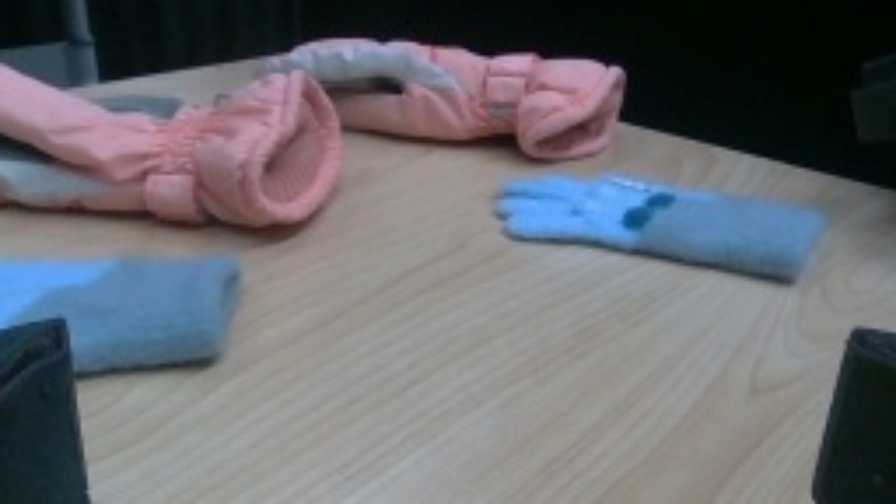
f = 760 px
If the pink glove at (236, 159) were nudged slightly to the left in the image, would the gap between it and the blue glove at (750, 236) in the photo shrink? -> no
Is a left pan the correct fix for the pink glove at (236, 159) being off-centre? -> yes
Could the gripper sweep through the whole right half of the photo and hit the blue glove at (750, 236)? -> yes
